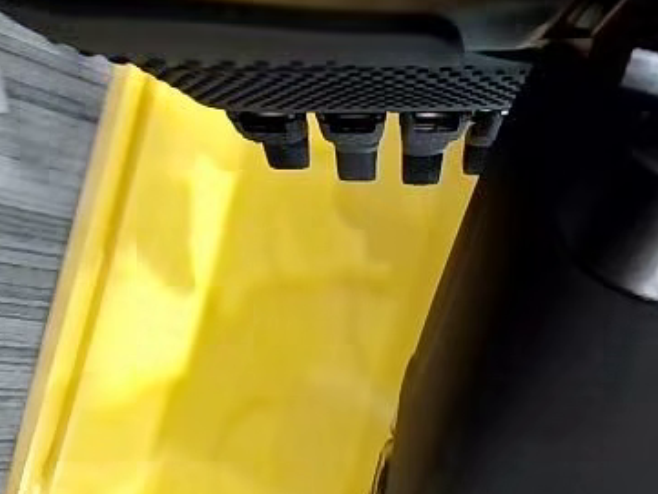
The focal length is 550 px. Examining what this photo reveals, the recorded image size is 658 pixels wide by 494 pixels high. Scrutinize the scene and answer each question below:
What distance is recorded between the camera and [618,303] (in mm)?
46

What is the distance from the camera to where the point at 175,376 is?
1.552 ft

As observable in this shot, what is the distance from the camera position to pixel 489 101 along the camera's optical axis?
0.090m

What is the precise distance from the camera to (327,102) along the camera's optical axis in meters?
0.096

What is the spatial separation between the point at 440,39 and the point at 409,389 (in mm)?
46

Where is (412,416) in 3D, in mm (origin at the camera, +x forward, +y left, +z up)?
(73, -11, -22)

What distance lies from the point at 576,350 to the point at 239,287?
1.449ft

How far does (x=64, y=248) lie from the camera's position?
58.5cm

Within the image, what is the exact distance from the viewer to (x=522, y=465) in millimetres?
60

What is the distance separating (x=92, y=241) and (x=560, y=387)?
0.414 meters

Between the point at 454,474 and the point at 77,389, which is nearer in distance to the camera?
the point at 454,474

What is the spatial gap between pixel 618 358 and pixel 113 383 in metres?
0.451

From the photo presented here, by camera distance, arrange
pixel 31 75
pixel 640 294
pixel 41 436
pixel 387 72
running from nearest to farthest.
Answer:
pixel 640 294, pixel 387 72, pixel 41 436, pixel 31 75

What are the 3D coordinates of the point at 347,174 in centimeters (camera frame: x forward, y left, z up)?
(16.0, -0.6, 2.1)

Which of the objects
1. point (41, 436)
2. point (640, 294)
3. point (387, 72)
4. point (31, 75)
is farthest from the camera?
point (31, 75)

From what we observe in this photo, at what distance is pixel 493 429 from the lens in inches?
2.31

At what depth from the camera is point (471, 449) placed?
6.1cm

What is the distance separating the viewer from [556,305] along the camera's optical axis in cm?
4.9

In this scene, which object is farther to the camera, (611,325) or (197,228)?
(197,228)

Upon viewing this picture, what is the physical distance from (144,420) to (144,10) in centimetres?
45.9

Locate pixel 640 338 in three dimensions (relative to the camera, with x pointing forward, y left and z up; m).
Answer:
(0.047, -0.028, -0.008)

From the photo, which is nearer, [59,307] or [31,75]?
[59,307]

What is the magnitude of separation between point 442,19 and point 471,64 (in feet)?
0.070
